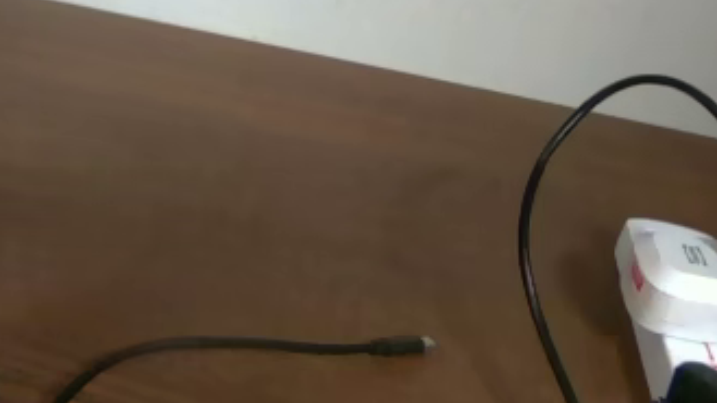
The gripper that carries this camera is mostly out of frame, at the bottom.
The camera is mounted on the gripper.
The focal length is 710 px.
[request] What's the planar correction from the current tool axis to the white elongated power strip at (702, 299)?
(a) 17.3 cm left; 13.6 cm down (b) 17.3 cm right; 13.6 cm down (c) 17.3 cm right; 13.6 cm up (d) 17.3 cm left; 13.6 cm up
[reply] b
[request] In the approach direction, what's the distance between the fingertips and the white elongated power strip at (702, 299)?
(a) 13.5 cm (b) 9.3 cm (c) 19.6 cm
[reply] c
